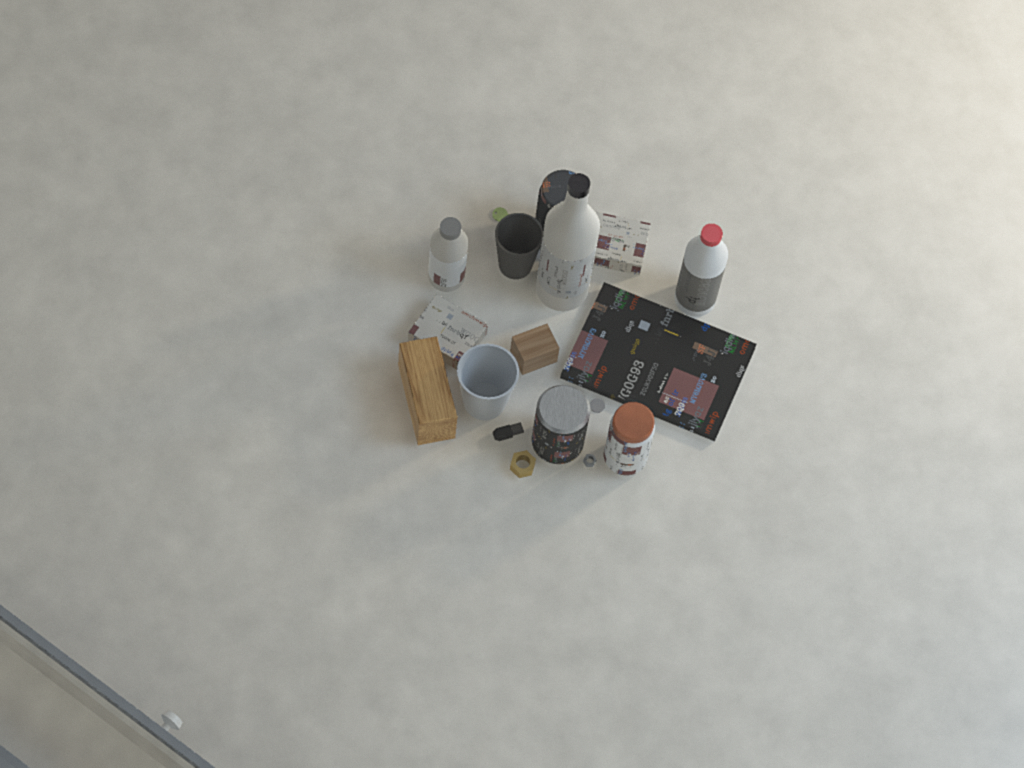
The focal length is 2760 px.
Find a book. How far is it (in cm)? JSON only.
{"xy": [659, 361], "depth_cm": 391.2}
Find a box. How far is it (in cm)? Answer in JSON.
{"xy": [621, 243], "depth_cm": 397.5}
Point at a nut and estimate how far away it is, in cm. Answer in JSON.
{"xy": [519, 470], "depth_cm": 382.2}
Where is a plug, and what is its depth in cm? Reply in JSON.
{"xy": [507, 431], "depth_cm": 385.0}
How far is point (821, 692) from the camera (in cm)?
372.4
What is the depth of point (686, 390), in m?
3.895
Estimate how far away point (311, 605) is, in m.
3.734
